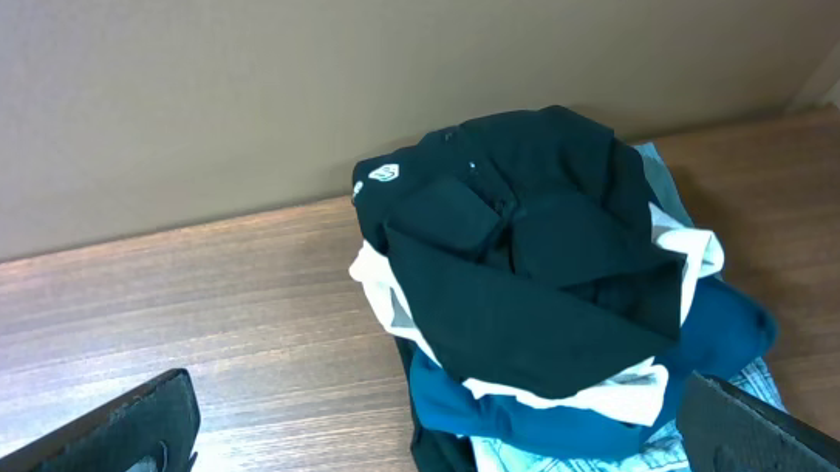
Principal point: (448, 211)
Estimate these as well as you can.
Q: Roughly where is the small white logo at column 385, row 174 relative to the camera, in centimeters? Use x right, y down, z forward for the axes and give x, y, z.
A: (-4.6, -2.8, 37.1)
